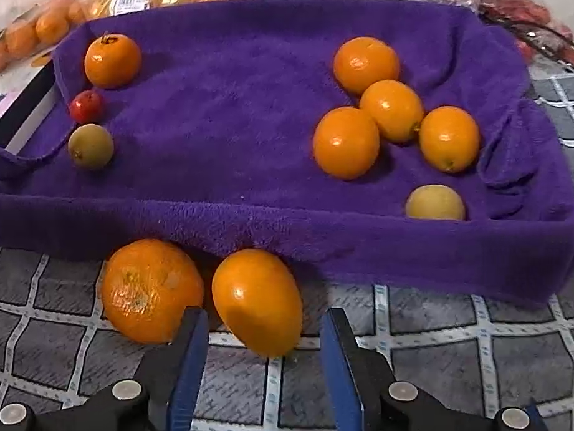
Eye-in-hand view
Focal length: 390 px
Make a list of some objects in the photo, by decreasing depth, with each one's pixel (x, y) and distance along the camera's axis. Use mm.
- orange fruit: [52, 25], 347 mm
- orange fruit: [20, 37], 339 mm
- orange fruit: [111, 61], 240 mm
- small red fruit: [86, 107], 228 mm
- orange fruit: [359, 63], 203 mm
- brown round fruit: [91, 146], 196 mm
- orange fruit: [397, 111], 177 mm
- orange fruit: [346, 141], 168 mm
- orange fruit: [449, 136], 165 mm
- orange fruit: [148, 285], 135 mm
- orange fruit: [254, 294], 132 mm

